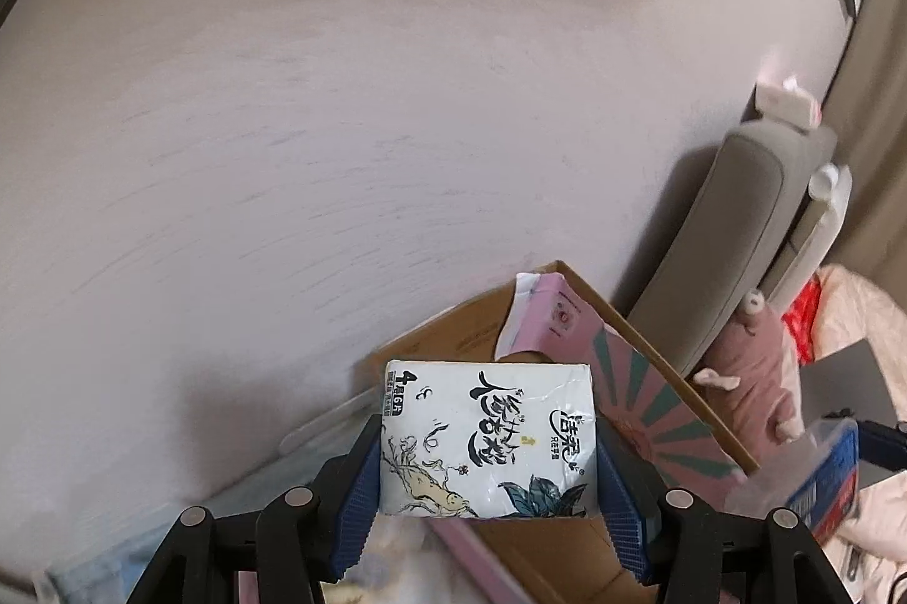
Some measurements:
Query: How far does the camera sit from the white patterned packet? (Unit: inches) Round it.
Result: 4 in from the camera.
Query: How far into the scene is the cardboard box, counting from the camera? (Unit: inches) Round it.
Result: Somewhere near 10 in.
Query: I'm wondering whether the white patterned packet is less wide than 4 in. (Y/N)
Result: Y
